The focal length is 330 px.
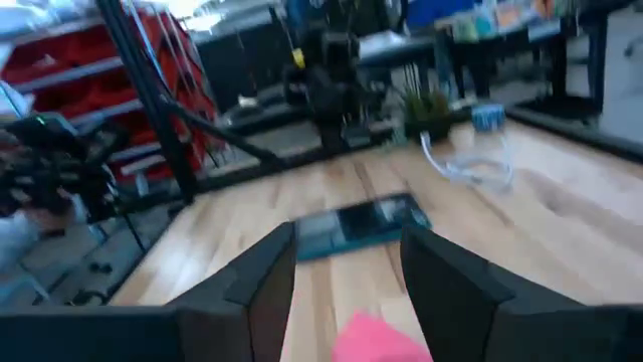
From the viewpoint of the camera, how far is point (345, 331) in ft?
0.943

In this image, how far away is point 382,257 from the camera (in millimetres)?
366

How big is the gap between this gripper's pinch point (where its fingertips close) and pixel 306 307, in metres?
0.245

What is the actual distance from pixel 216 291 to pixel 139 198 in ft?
2.701

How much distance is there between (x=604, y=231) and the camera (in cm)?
30.9

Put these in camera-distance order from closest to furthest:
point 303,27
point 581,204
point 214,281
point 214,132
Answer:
point 214,281 → point 581,204 → point 303,27 → point 214,132

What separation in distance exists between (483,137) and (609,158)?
0.634 feet

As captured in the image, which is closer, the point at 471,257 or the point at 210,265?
the point at 471,257

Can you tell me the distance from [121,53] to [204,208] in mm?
342

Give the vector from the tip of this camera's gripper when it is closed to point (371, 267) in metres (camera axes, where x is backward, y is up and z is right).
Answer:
(-0.246, -0.075, 0.045)

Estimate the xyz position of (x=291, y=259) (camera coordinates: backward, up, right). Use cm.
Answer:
(-9.1, -2.2, -0.8)

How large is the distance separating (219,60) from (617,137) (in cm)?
206.6

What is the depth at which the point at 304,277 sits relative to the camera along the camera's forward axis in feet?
1.220

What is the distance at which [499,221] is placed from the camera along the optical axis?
0.367 metres

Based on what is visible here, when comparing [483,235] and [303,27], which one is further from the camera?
[303,27]

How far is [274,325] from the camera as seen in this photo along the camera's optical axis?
0.075m

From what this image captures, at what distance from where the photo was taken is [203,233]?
547 millimetres

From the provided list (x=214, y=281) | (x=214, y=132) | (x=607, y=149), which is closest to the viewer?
(x=214, y=281)

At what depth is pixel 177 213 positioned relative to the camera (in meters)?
0.724

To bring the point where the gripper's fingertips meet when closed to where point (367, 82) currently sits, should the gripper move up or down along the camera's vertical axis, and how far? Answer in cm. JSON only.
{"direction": "up", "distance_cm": 19.8}

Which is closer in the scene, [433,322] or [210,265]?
[433,322]

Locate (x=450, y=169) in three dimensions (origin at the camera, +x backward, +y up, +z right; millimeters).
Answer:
(-512, 19, 205)

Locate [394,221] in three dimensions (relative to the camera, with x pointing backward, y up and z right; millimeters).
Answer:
(-423, -52, 96)

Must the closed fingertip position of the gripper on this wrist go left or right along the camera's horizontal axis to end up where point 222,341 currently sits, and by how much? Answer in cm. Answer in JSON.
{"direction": "left", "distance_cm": 2.4}

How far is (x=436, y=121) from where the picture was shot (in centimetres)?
65.4

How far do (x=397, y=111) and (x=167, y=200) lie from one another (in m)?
0.556

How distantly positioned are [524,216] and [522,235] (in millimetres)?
37
